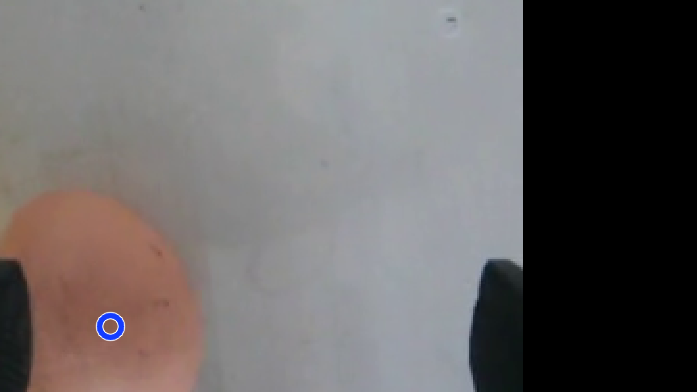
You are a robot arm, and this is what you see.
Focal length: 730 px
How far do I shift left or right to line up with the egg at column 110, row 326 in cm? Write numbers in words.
left by three centimetres
